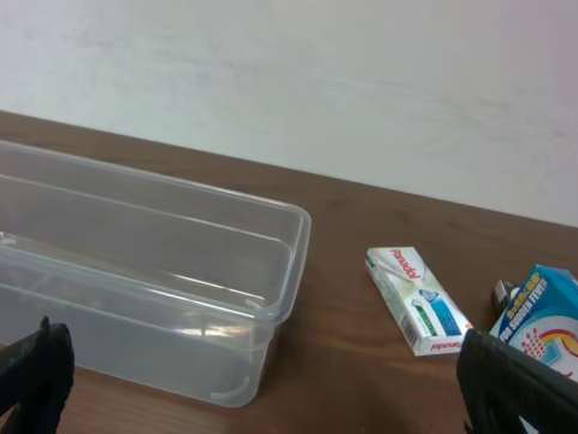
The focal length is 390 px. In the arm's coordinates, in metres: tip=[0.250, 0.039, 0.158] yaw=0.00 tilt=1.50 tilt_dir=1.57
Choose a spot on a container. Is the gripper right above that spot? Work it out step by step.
Container: pixel (34, 233)
Going straight down, the gripper lands: below the picture
Gap right in the picture ≈ -0.215 m
Gap up in the picture ≈ 0.254 m
Picture right, in the arm's axes = (cos(yaw), sin(yaw)) = (cos(0.00), sin(0.00)) = (1.000, 0.000)
Picture up, in the arm's axes = (-sin(yaw), cos(yaw)) = (0.000, 1.000)
Move = gap right × picture right + gap up × picture up = -0.215 × (1.000, 0.000) + 0.254 × (0.000, 1.000) = (-0.215, 0.254) m
Target = tip + move = (0.250, 0.039) + (-0.215, 0.254) = (0.035, 0.293) m
Length of the move = √((-0.215)² + 0.254²) = 0.333 m
Lined up (within 0.02 m)? 0.333 ≥ 0.02, so no
